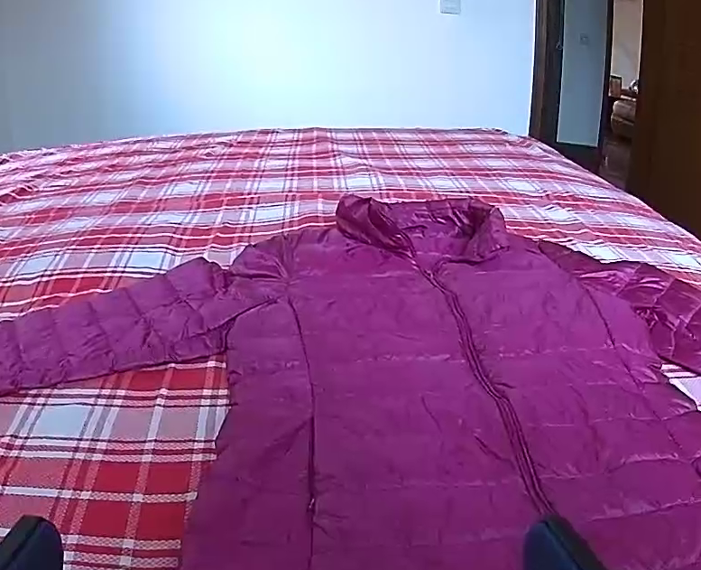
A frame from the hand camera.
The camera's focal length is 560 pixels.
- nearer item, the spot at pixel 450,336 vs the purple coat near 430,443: the purple coat near 430,443
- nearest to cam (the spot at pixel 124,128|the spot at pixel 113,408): the spot at pixel 113,408
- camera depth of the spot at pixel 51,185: 115.4cm
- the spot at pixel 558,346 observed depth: 52.3cm
